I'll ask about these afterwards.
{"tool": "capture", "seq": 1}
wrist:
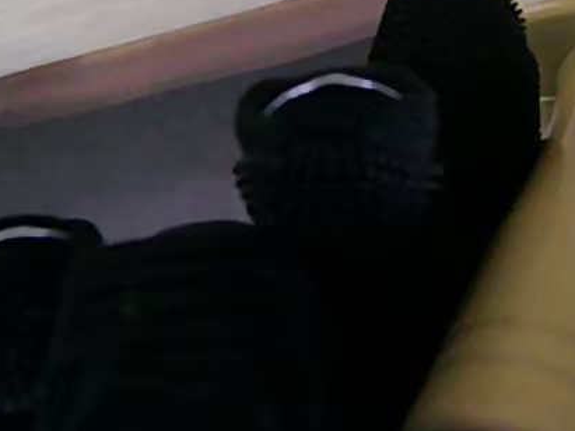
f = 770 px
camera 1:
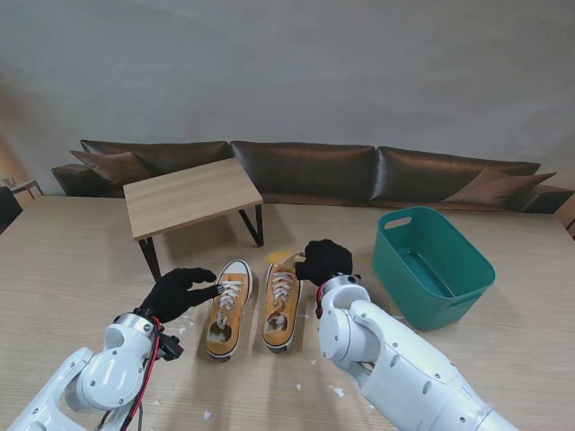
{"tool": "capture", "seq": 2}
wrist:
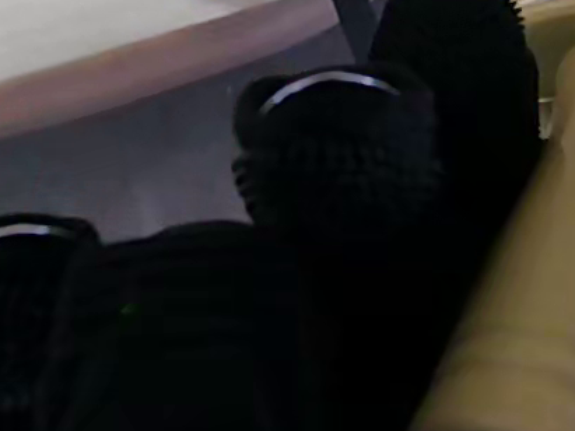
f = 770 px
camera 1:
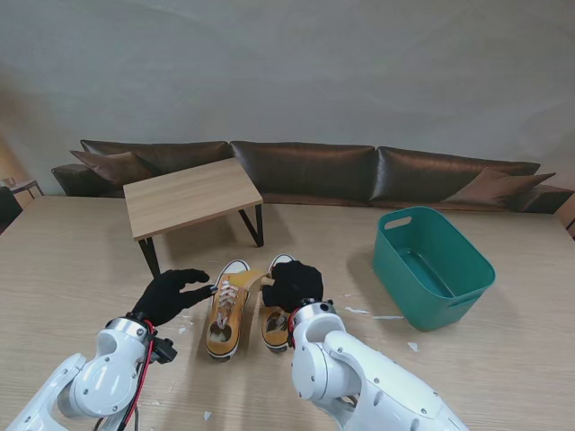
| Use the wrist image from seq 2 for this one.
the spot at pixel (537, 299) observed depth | 69 mm. |
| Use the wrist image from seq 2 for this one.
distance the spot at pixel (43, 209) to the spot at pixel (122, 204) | 45 mm. |
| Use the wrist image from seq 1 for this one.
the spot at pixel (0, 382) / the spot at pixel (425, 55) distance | 54 mm. |
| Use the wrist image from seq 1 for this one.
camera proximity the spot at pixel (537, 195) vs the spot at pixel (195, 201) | The spot at pixel (537, 195). |
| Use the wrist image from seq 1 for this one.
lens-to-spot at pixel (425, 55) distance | 82 mm. |
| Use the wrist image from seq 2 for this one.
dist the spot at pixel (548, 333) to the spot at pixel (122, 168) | 430 mm. |
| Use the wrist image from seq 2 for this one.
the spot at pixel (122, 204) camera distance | 477 mm. |
